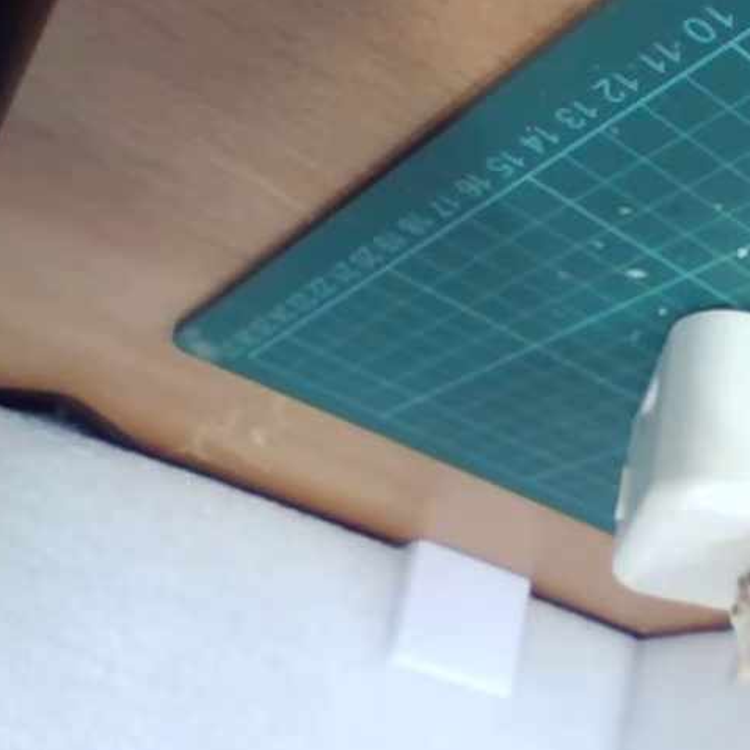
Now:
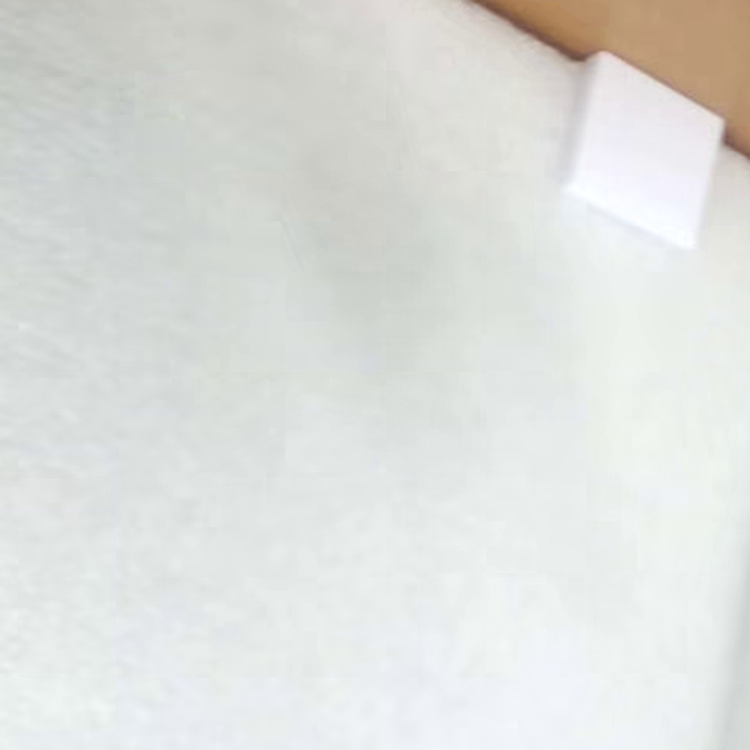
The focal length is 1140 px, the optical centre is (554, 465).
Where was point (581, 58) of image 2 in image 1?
[403, 545]
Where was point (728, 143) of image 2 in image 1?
[536, 596]
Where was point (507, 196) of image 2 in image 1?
[343, 670]
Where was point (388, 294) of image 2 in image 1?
out of view
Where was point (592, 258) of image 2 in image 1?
[422, 711]
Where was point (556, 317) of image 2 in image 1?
out of view
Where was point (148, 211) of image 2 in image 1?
[10, 739]
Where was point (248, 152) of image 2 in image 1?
[105, 671]
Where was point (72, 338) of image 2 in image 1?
out of view
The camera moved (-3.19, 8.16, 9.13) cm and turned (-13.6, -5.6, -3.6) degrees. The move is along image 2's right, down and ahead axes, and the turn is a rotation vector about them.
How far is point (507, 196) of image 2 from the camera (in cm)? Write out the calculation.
In image 1: (343, 670)
Lens distortion: small
With the camera's turn undone = (343, 670) rotated by (13.6, 5.6, 3.6) degrees = (455, 386)
Parallax in y = 386 − 196 = 190 px
Pixels from centre = 386 − 465 = -79 px
Depth = (focal length × move down − pixels from centre × move ahead) ÷ parallax = (1140 × 8.16 − (-79) × 9.13) ÷ 190 = (9302.4 − (-721.27)) ÷ 190 = 10023.67 ÷ 190 = 52.8 cm
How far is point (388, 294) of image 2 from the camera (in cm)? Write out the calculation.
In image 1: out of view, so can't triangulate
Estimated depth ≈ 50.8 cm
